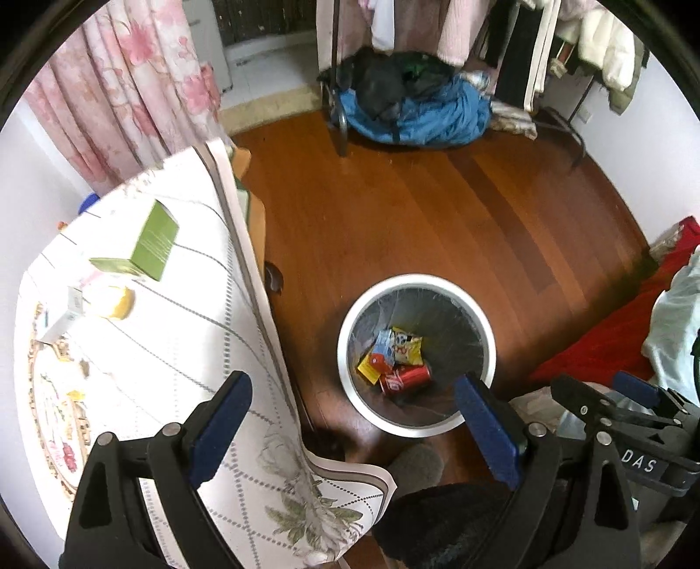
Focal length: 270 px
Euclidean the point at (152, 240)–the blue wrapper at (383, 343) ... 489 mm.
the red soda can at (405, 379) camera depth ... 552 mm.
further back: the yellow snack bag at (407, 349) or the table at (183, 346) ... The yellow snack bag.
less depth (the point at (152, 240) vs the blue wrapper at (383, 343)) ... The point at (152, 240).
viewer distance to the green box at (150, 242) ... 208 mm.
